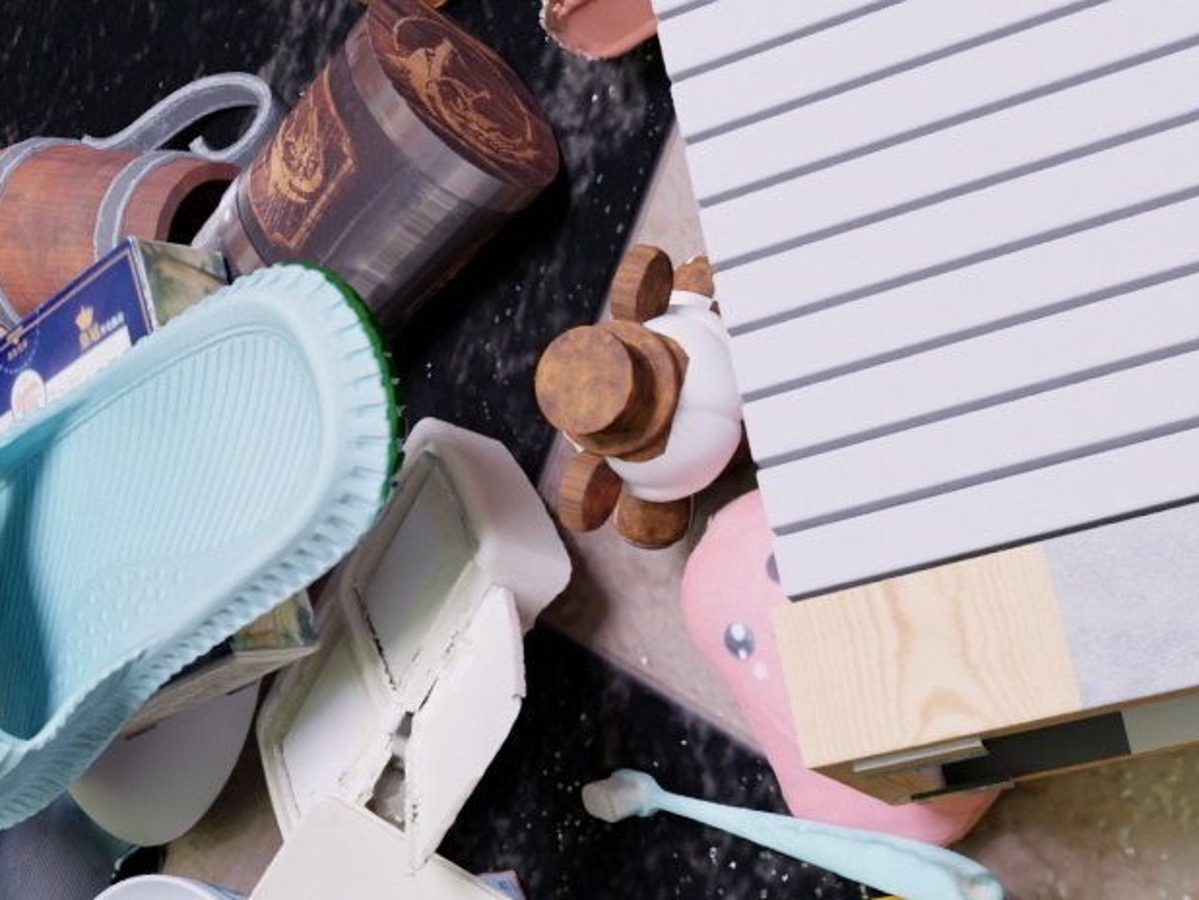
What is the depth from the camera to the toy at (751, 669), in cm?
49.0
